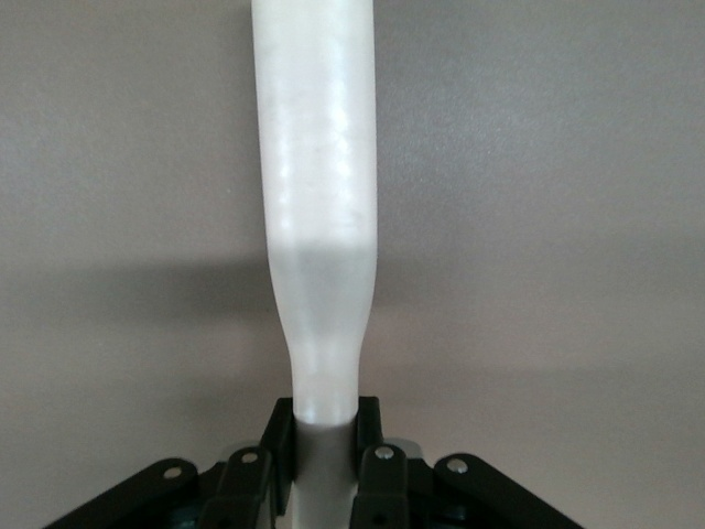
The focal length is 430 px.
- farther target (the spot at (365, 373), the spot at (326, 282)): The spot at (365, 373)
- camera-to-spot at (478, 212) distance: 19.7 centimetres
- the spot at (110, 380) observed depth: 21.1 centimetres
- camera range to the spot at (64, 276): 20.3 centimetres
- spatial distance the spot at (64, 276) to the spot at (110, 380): 5.6 centimetres
